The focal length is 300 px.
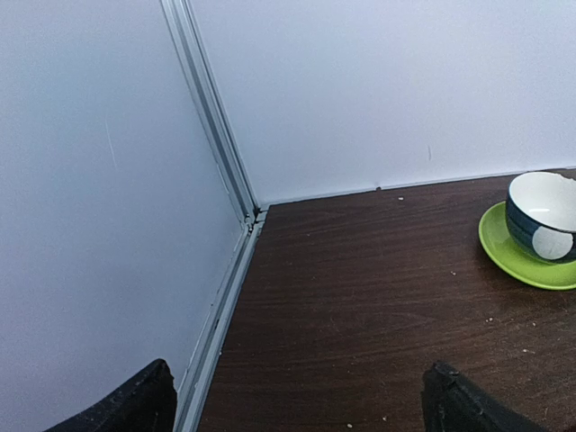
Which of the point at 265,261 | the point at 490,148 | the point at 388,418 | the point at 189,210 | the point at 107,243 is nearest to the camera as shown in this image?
the point at 388,418

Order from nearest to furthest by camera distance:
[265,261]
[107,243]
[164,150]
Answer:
[107,243]
[164,150]
[265,261]

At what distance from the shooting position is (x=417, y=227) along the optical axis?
1.157 feet

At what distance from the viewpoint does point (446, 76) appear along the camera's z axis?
1.181 feet

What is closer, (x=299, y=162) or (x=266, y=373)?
(x=266, y=373)

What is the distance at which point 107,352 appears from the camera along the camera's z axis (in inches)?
7.37

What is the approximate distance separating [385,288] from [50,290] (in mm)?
287

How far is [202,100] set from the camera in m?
0.397

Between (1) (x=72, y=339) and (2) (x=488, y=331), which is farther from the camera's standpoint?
(2) (x=488, y=331)

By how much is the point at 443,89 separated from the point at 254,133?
292 millimetres

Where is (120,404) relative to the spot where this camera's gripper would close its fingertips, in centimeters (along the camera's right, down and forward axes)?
(-4.8, -0.5, -3.1)

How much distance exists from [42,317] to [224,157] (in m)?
0.347

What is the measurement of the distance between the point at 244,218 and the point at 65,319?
34.1 centimetres

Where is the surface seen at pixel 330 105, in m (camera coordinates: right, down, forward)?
(0.051, -0.171, 0.410)

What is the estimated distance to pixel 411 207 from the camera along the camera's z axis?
0.389 metres

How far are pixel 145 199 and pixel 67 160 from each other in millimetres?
96

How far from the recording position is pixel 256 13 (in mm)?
345

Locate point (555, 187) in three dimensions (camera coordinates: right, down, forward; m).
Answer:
(0.296, -0.042, 0.254)

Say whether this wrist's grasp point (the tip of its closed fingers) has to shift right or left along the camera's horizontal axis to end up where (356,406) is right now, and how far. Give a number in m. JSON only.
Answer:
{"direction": "right", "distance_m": 0.045}

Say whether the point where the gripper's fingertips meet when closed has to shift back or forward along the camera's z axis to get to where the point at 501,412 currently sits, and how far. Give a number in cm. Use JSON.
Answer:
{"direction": "back", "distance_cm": 3.9}

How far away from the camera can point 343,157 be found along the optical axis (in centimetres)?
45.3

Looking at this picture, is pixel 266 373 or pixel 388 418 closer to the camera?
pixel 388 418

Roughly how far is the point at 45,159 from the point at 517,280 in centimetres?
41.9

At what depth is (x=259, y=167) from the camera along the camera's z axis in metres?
0.479

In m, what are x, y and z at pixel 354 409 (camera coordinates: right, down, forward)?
(0.044, 0.139, 0.196)

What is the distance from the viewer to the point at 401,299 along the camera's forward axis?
0.890 ft

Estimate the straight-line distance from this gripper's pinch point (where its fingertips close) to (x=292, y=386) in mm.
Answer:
154
